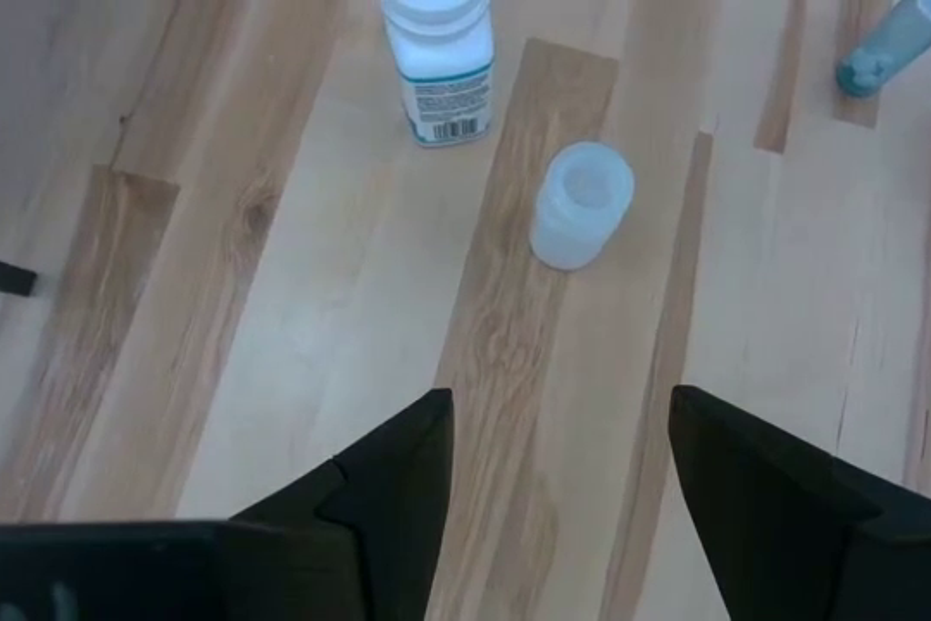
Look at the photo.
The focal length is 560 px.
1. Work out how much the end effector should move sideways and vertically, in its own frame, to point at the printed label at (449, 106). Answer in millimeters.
left: 35mm, then up: 58mm
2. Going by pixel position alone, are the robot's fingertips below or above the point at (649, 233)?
below
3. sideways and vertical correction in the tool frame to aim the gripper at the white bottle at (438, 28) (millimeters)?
left: 34mm, then up: 82mm
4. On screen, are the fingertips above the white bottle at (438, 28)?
no
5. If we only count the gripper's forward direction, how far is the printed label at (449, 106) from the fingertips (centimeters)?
14.3cm
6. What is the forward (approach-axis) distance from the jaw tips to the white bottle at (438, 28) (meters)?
0.110m
